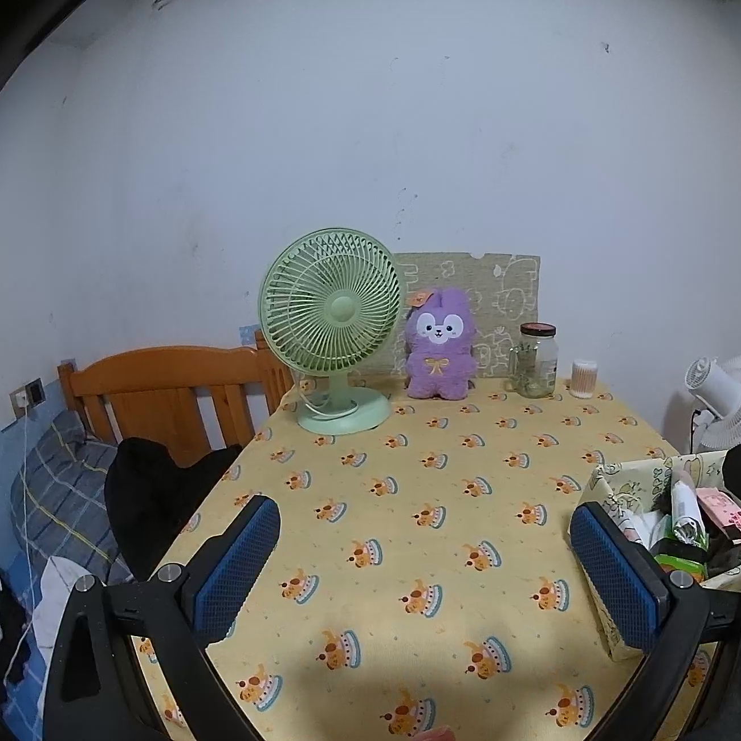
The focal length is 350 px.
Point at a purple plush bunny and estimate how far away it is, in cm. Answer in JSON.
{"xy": [439, 352], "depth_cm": 66.6}
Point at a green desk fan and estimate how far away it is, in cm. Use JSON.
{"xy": [334, 325], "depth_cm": 46.4}
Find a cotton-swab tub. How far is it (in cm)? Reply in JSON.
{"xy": [585, 378], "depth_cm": 66.9}
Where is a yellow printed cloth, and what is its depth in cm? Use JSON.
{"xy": [419, 468], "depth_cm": 48.0}
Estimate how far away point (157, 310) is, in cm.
70.8
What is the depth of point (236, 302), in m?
0.717
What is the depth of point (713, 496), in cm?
25.0
